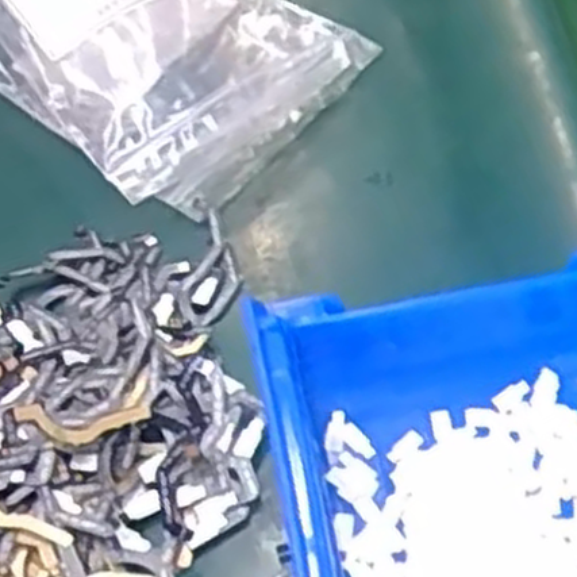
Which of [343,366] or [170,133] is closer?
[343,366]

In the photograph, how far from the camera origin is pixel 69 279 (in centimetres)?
32.7

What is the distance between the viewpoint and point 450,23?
0.39 meters

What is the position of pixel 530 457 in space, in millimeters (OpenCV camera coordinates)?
(63, 44, 275)

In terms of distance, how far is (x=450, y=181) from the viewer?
0.35m

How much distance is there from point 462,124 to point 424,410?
0.12 m

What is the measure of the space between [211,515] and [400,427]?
54 mm

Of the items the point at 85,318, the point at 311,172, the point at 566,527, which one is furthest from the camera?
the point at 311,172

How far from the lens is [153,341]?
0.30 meters

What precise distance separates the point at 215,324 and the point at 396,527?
0.08 m

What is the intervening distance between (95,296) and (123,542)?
0.263 ft

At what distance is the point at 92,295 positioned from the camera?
32.2cm

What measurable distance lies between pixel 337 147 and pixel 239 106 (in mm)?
36

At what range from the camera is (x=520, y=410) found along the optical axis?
283mm

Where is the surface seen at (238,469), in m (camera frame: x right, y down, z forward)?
(-0.013, 0.047, 0.282)

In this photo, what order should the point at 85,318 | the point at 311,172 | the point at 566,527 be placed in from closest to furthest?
the point at 566,527 → the point at 85,318 → the point at 311,172

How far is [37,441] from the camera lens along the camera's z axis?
285mm

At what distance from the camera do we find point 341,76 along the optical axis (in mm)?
362

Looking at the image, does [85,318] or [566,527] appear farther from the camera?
[85,318]

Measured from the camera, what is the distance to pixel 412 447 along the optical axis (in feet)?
0.92

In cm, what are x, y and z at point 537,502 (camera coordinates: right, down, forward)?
(6.2, 5.4, 26.7)

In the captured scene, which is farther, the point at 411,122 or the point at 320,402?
the point at 411,122

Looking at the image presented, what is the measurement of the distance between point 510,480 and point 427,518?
23mm
